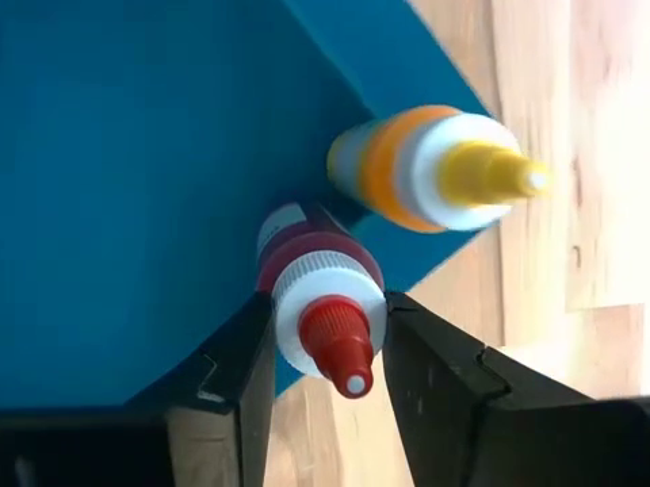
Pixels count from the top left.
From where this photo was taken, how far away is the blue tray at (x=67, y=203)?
Approximately 180 millimeters.
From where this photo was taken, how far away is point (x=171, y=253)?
Approximately 190 millimeters.
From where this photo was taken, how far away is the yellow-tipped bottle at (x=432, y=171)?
Approximately 102 millimeters.
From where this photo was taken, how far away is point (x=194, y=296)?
Approximately 195 millimeters.
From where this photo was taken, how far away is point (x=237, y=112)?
Approximately 184 millimeters.
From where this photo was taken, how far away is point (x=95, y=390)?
Approximately 196 millimeters.
